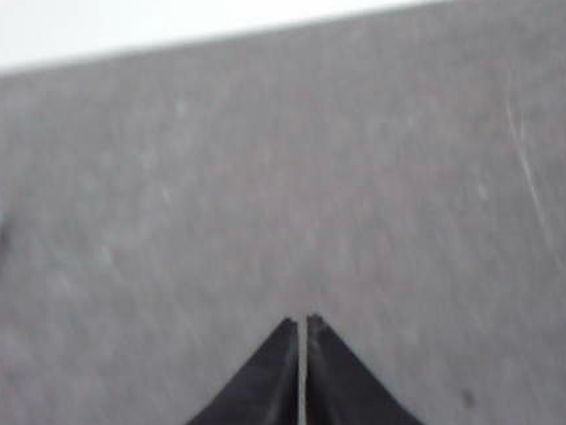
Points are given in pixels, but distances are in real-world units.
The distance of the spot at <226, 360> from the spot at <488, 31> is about 17.8 in.
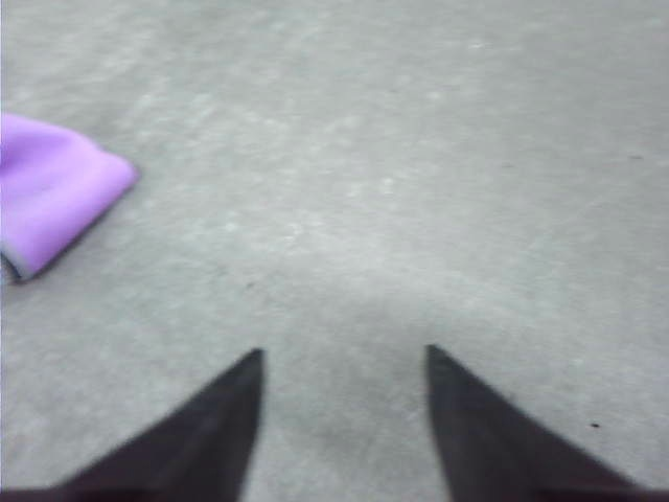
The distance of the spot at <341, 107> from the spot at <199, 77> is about 5.7 in.
